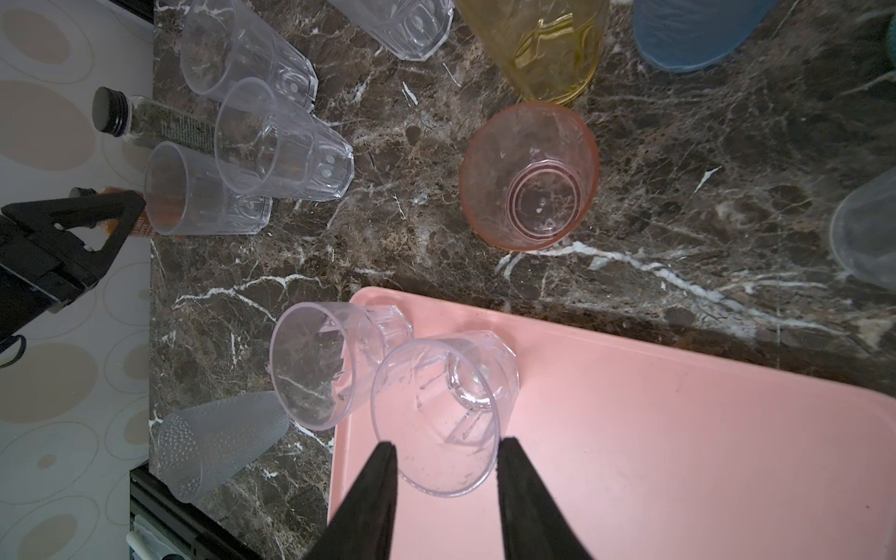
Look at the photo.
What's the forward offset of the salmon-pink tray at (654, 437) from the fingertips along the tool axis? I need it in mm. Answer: Approx. 78mm.
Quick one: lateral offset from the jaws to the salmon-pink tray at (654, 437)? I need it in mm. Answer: Right by 139mm.
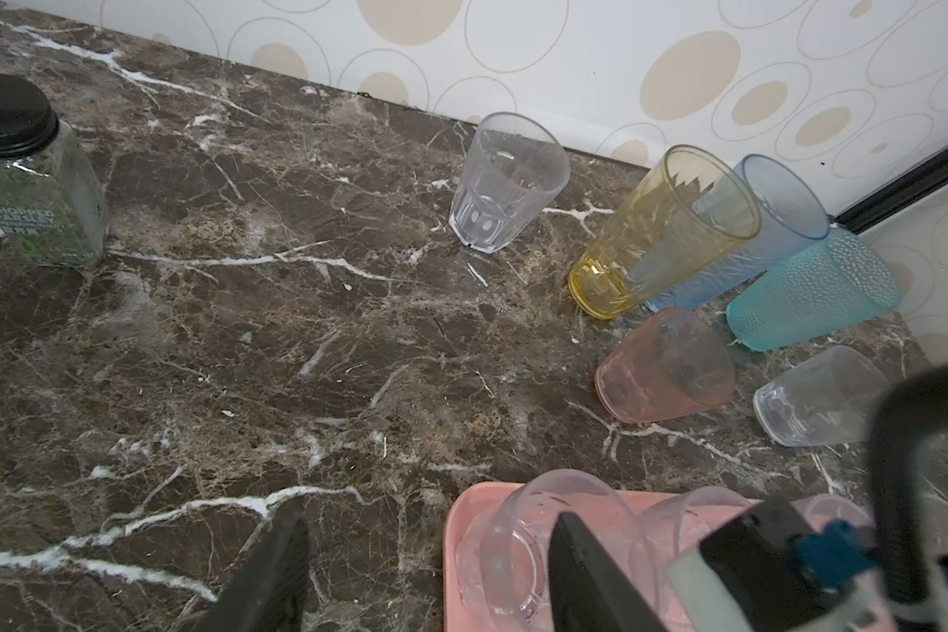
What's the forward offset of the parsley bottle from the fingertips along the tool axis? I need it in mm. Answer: Approx. 172mm.
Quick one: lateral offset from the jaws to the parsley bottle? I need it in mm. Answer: Left by 207mm.
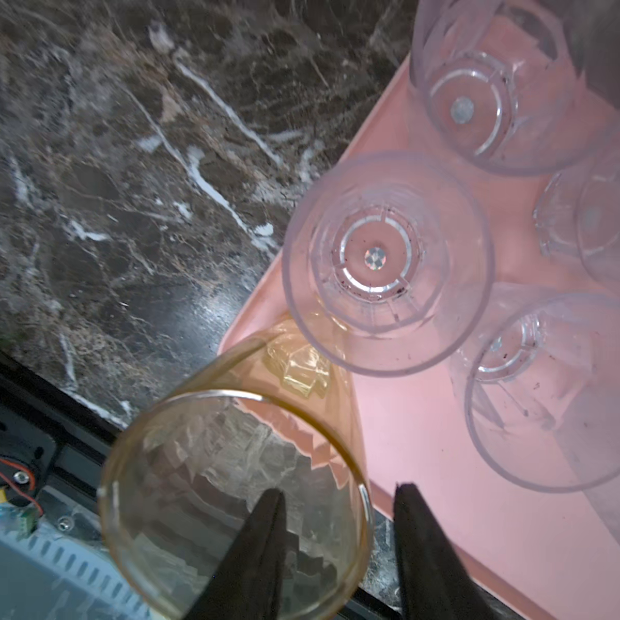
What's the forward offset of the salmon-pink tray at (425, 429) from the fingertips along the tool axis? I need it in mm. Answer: Approx. 122mm.
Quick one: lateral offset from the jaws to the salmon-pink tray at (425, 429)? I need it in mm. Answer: Right by 63mm.
